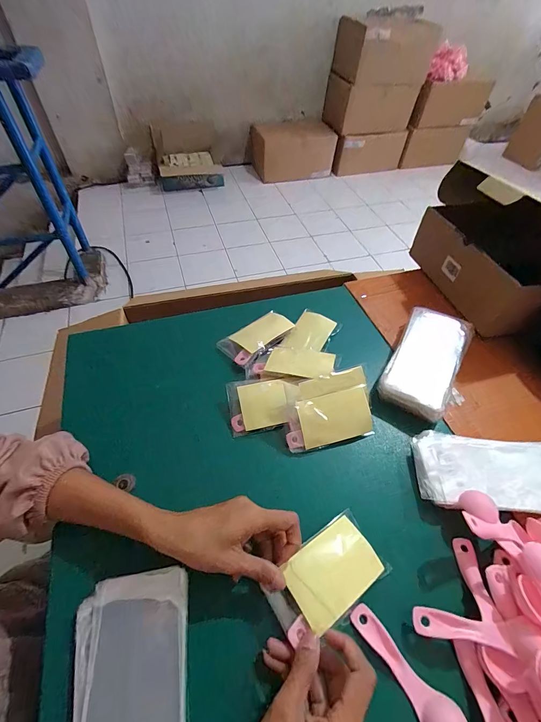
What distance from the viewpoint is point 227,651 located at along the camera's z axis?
274mm

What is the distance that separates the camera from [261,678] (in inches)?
10.33

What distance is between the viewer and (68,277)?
166.1 centimetres

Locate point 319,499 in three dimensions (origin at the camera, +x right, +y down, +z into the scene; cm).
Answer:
(5.8, 16.2, 37.0)

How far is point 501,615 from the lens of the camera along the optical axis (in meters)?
0.28

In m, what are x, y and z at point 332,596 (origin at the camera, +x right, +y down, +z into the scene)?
(0.057, 0.216, 0.289)

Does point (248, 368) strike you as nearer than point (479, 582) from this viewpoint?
No

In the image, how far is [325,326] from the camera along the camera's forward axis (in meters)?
0.51

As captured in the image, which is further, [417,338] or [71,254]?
[71,254]

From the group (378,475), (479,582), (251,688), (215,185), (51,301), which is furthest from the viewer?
(215,185)

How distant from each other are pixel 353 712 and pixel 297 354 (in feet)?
1.17

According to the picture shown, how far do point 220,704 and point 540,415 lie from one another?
0.49 m

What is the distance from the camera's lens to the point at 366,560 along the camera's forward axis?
1.035 ft

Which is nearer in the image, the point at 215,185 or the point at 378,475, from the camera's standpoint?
the point at 378,475

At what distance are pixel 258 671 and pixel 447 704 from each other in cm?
15.7

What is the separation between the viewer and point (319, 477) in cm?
38.1

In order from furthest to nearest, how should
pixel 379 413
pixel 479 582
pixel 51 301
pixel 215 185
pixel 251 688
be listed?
pixel 215 185 → pixel 51 301 → pixel 379 413 → pixel 479 582 → pixel 251 688

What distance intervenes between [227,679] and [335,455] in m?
0.23

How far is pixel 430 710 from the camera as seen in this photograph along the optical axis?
255 millimetres

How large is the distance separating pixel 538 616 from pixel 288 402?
0.966ft

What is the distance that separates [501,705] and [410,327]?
40.8 centimetres

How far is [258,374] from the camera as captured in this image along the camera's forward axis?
1.434 ft

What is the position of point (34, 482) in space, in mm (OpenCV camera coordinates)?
(-221, 113, 295)
